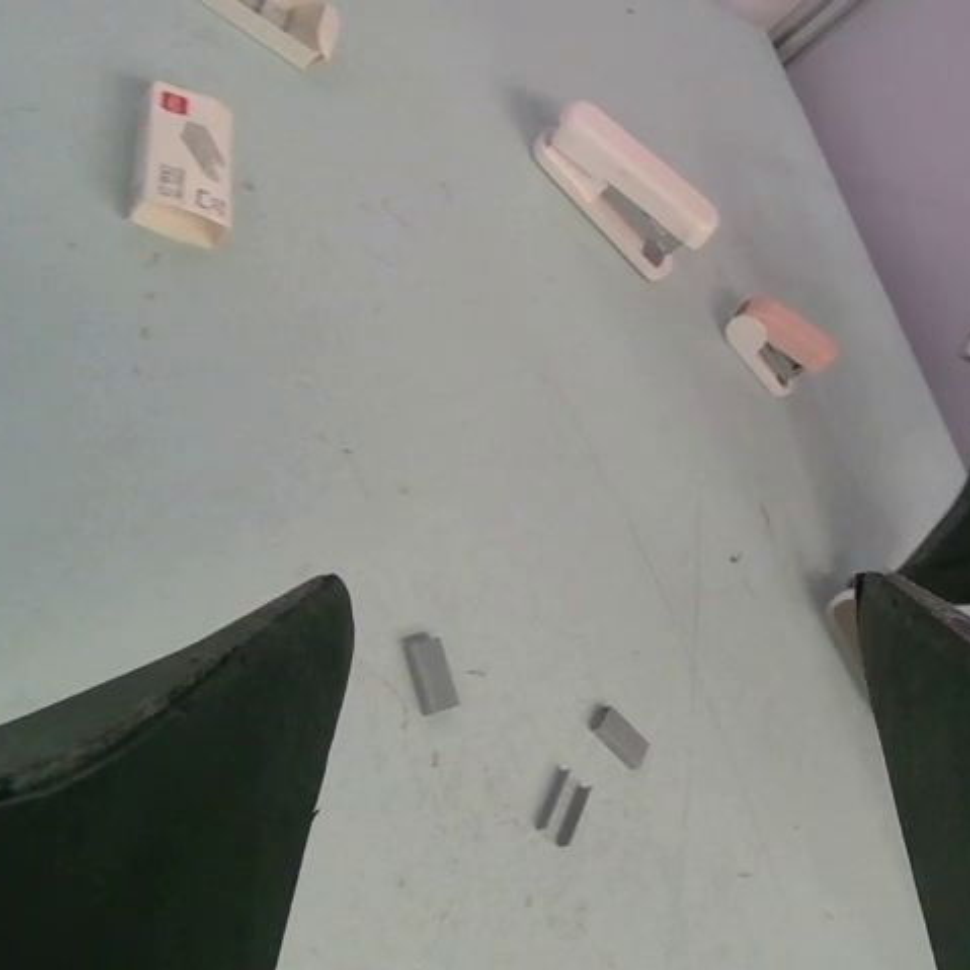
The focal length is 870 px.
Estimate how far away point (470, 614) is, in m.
0.343
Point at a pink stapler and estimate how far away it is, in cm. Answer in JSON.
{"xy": [782, 349], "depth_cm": 54.4}
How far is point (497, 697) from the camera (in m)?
0.337
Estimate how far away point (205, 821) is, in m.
0.095
